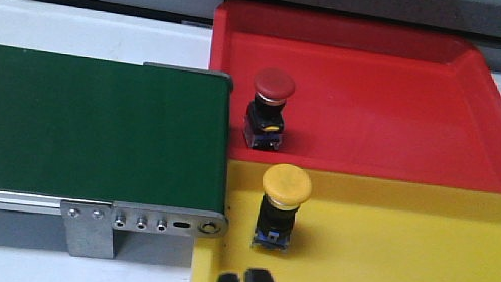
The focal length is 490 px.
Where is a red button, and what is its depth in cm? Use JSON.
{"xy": [274, 84], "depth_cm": 43.4}
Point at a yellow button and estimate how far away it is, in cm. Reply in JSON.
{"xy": [285, 181], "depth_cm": 36.4}
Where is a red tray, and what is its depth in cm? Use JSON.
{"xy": [392, 102], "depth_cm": 56.7}
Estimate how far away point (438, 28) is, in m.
0.60
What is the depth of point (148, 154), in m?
0.37
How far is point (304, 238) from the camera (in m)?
0.43
